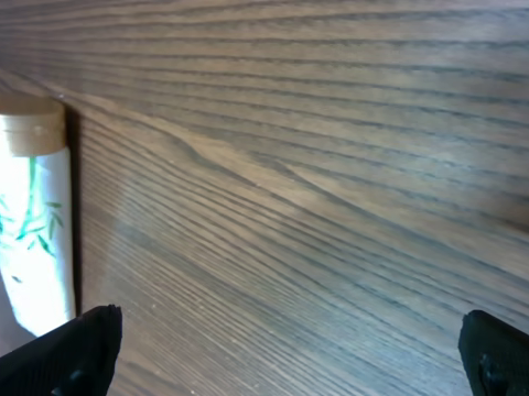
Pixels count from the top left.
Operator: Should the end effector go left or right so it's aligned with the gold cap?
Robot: left
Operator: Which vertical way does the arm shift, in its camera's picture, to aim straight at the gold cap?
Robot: up
